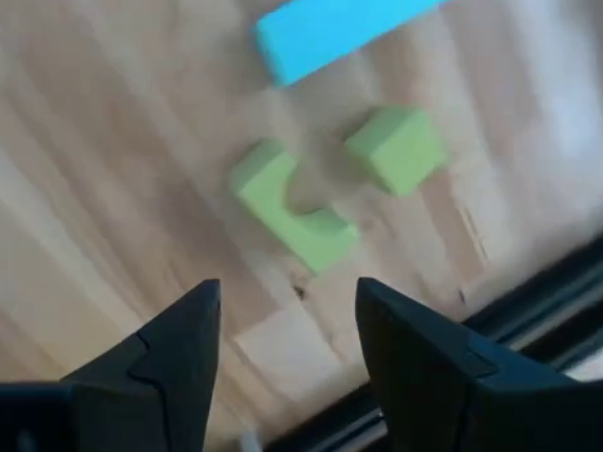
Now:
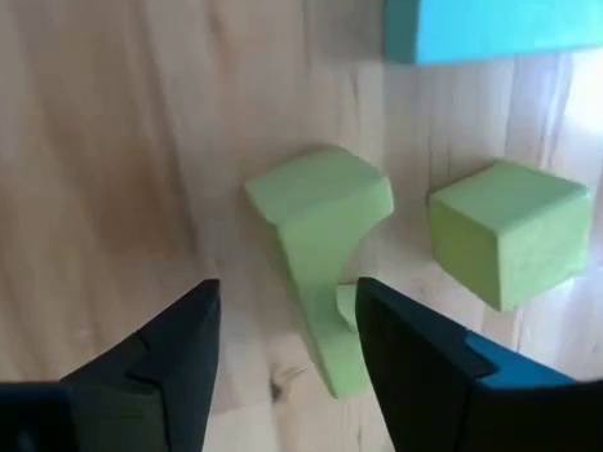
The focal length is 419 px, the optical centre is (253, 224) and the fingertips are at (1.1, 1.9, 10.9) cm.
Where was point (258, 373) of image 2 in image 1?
[283, 283]
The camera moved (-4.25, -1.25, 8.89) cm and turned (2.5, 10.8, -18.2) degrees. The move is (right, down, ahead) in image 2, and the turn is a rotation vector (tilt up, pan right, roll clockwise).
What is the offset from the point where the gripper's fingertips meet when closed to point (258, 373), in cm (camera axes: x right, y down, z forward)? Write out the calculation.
Match in image 1: (283, 283)
Lens distortion: small
Without the rotation = (283, 283) rotated by (-2.5, -10.8, 18.2) degrees = (182, 296)
Shift in y = 296 - 373 = -77 px
Pixels from centre = 296 - 224 = 72 px
Depth = (focal length * move down - pixels from centre * move ahead) / shift = (419 * (-1.25) - 72 * 8.89) / (-77) = (-523.75 - 640.08) / (-77) = -1163.83 / (-77) = 15.1 cm
Right of the camera = (x - centre x) * depth / focal length = (258 - 253) * 15.1 / 419 = 0.2 cm
Down from the camera = (y - centre y) * depth / focal length = (373 - 224) * 15.1 / 419 = 5.4 cm
Offset = (right, down, depth) - fingertips = (0.2, 5.4, 15.1) - (1.1, 1.9, 10.9) = (-0.9, 3.5, 4.2) cm
Would the fingertips close on that exact spot? no
